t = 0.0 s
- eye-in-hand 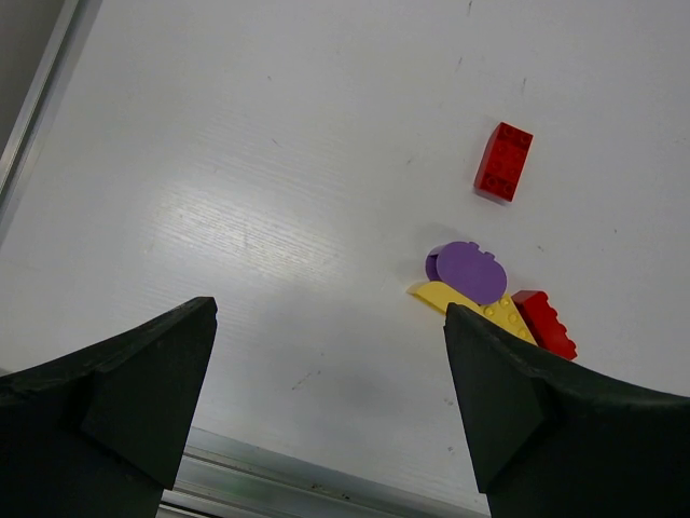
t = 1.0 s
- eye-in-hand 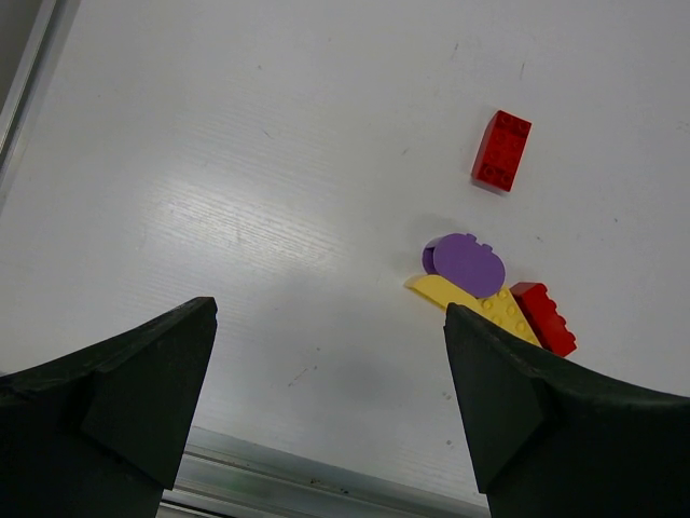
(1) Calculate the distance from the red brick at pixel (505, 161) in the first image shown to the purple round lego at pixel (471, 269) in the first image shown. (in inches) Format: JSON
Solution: {"estimate_in": 4.0}
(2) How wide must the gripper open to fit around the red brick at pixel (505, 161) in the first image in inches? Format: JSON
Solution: {"estimate_in": 1.4}
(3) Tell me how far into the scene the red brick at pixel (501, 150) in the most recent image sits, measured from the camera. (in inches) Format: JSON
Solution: {"estimate_in": 14.0}
